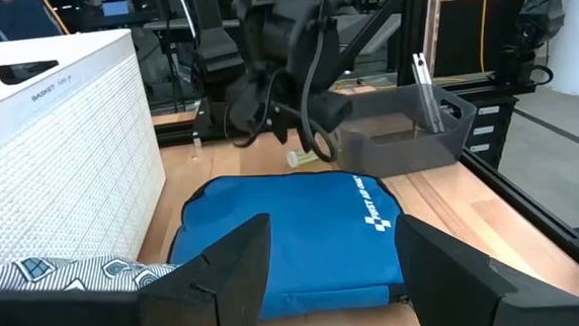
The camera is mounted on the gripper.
Which sits further from the lens, point (319, 315) or point (328, 19)?
Answer:
point (328, 19)
What distance separates point (328, 19) from the pouch @ (288, 240)?
Answer:
23.3cm
Which of the two, the pouch @ (288, 240) or point (139, 96), is further from the camera?
Answer:
point (139, 96)
